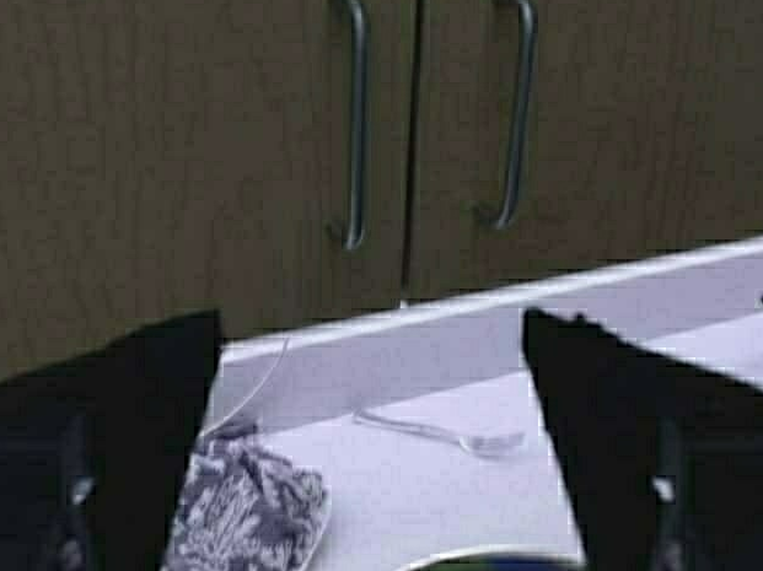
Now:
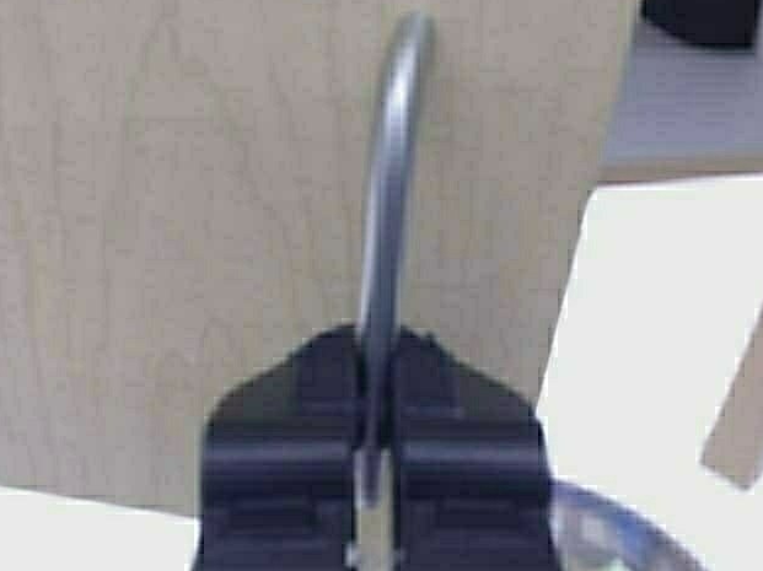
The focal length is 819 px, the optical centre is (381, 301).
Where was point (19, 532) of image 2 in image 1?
out of view
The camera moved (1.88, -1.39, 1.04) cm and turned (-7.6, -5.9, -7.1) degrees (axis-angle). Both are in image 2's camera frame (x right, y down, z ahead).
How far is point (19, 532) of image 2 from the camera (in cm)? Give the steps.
In image 1: out of view, so can't triangulate
Depth by eye ≈ 56.7 cm
